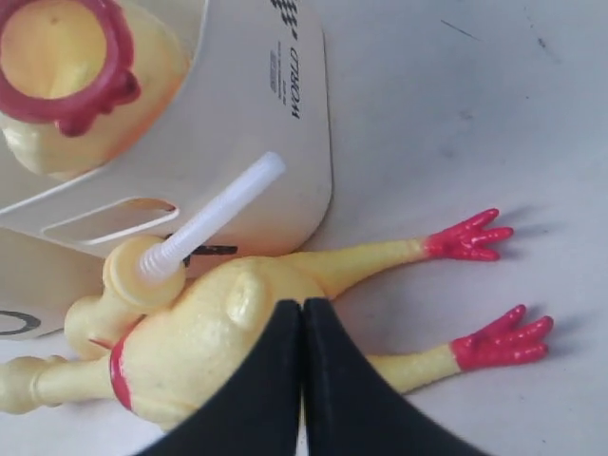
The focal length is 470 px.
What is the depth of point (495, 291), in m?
0.232
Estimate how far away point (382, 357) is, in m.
0.236
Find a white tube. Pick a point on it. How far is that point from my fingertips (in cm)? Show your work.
Where the fingertips would meet: at (300, 332), depth ≈ 12.0 cm
White tube: at (161, 260), depth ≈ 22.9 cm
Ahead = object depth - fingertip depth = 22.9 - 12.0 = 10.9 cm
Right of the fingertips ≈ -6.8 cm
Down from the fingertips ≈ -0.6 cm
Total distance = sqrt(ahead^2 + right^2 + down^2) = sqrt(10.9^2 + (-6.8)^2 + (-0.6)^2) = 12.9 cm
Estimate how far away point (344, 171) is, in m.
0.309
